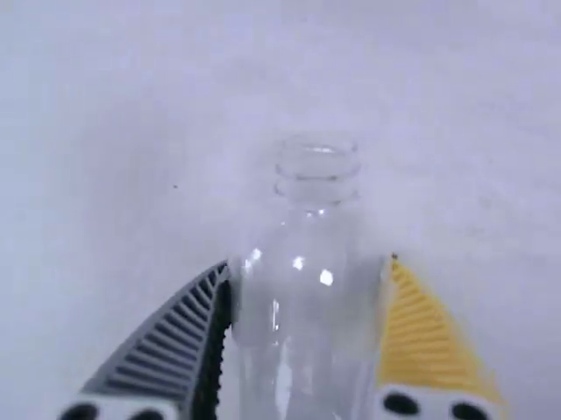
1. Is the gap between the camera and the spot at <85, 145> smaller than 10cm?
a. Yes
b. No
b. No
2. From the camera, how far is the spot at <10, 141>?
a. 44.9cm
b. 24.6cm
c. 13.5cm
c. 13.5cm
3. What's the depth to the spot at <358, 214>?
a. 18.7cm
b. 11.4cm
b. 11.4cm
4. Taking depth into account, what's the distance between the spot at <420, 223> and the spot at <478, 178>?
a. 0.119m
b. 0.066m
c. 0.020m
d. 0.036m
c. 0.020m
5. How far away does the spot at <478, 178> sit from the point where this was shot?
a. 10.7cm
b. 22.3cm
a. 10.7cm
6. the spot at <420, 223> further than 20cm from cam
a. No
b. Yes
a. No
